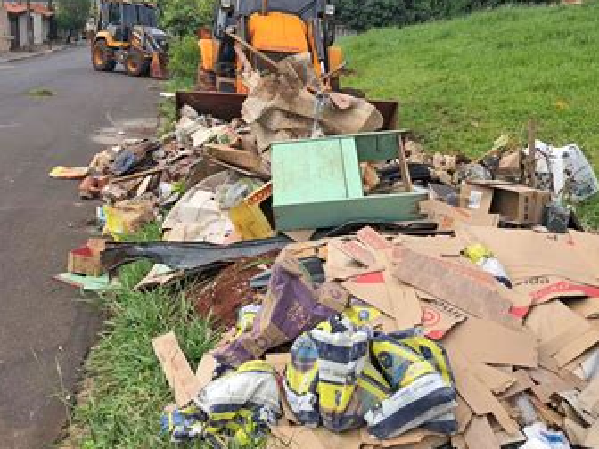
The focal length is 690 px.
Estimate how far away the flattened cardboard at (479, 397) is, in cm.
298.0
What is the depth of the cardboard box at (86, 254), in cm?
480.5
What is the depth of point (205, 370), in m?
3.205
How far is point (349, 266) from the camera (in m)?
3.869
